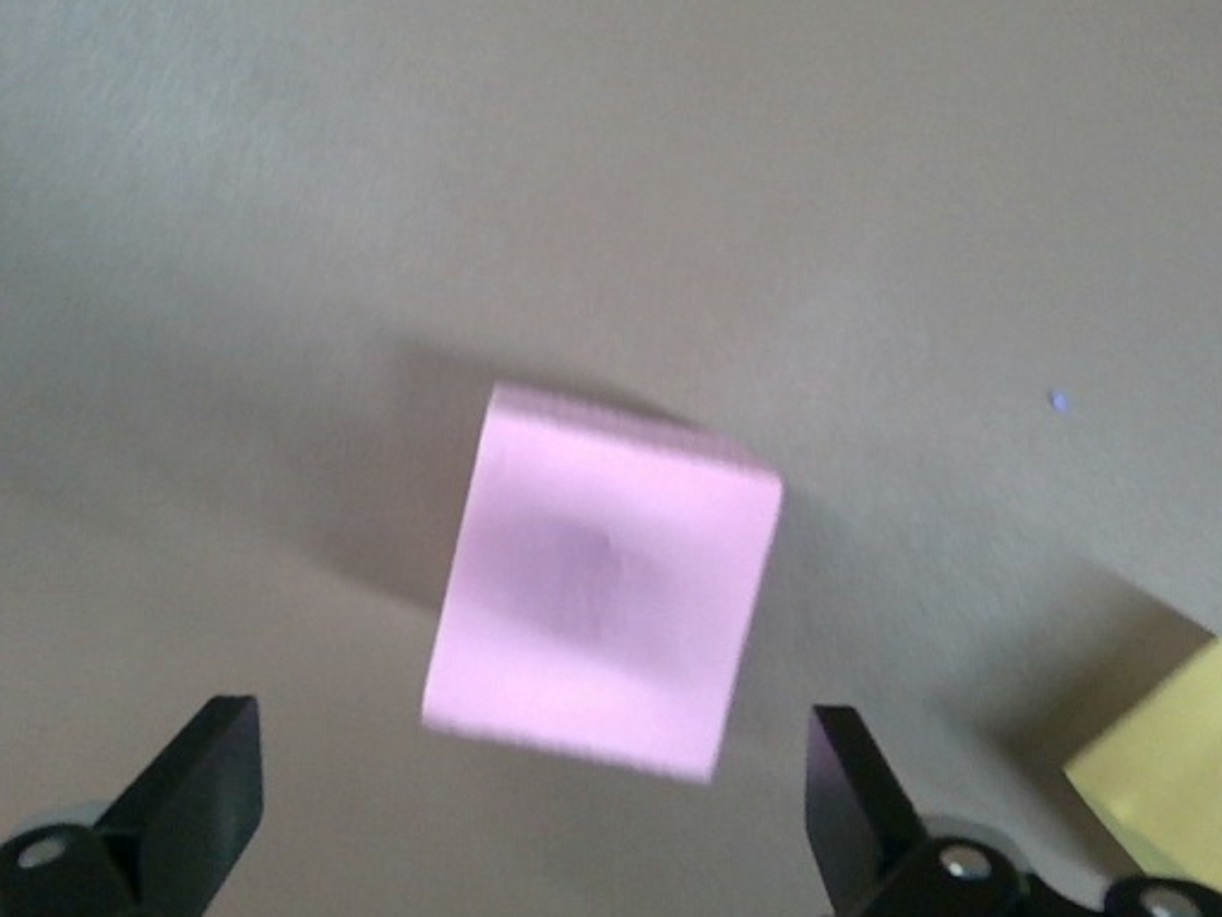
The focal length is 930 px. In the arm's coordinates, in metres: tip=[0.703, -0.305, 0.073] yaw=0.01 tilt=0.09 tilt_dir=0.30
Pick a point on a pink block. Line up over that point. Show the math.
Pink block: pixel (615, 536)
Spot straight below the gripper: (532, 713)
Gap right in the image ≈ 0.016 m
Gap up in the image ≈ 0.035 m
Image right, in the arm's axes = (cos(yaw), sin(yaw)) = (cos(0.01), sin(0.01)) = (1.000, 0.010)
Image up, in the arm's axes = (-sin(yaw), cos(yaw)) = (-0.010, 1.000)
Move = gap right · image right + gap up · image up = 0.016 · (1.000, 0.010) + 0.035 · (-0.010, 1.000) = (0.016, 0.035) m
Target = tip + move = (0.703, -0.305) + (0.016, 0.035) = (0.719, -0.270) m
Distance to move = √(0.016² + 0.035²) = 0.038 m
Lined up already (within 0.02 m)? 0.038 ≥ 0.02, so no
